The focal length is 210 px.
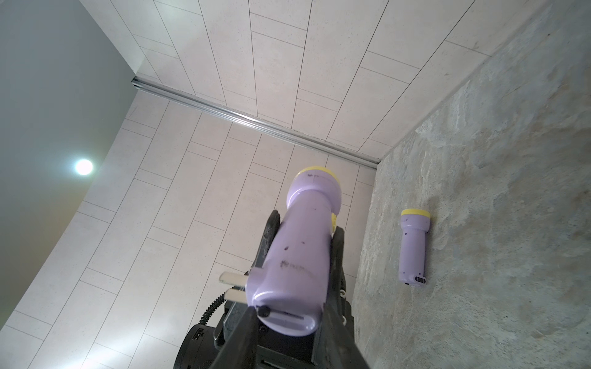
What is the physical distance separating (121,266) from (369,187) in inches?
33.60

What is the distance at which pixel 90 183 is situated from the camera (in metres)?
0.708

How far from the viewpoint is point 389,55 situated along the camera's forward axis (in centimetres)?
42.4

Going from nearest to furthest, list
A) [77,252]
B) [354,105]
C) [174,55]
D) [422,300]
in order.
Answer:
[422,300] < [354,105] < [174,55] < [77,252]

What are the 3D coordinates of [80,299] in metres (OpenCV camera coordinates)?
(-0.623, 0.292, 0.624)

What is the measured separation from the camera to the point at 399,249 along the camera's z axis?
451 millimetres

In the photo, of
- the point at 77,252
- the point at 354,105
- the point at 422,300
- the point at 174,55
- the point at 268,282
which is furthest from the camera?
the point at 77,252

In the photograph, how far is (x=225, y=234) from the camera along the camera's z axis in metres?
0.689

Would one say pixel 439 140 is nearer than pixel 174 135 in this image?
Yes

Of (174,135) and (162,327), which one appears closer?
(162,327)

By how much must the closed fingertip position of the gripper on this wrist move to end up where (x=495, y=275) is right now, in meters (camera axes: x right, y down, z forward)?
(0.247, 0.037, 0.149)

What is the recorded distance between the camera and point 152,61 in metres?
0.663

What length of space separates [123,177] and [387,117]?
86.5 cm

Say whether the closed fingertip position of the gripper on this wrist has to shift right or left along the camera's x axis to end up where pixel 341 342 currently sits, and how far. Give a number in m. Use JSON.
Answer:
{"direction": "right", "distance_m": 0.018}

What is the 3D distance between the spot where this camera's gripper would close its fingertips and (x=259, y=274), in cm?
2.3

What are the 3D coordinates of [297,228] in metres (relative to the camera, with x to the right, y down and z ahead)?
(0.007, 0.020, 0.131)

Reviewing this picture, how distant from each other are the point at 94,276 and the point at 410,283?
33.98 inches

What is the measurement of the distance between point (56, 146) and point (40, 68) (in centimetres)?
18.3

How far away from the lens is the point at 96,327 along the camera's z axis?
0.608 meters

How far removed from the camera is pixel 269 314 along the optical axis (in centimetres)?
10.2

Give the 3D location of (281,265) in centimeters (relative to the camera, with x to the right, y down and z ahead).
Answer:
(-0.3, 3.4, 10.7)

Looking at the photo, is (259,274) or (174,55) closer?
(259,274)

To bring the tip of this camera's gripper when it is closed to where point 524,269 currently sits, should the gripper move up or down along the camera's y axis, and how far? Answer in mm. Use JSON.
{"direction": "down", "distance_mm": 21}

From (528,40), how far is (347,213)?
1.693ft

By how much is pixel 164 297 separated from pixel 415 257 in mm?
686

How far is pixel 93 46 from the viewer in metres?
0.609

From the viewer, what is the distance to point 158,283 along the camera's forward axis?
0.644 m
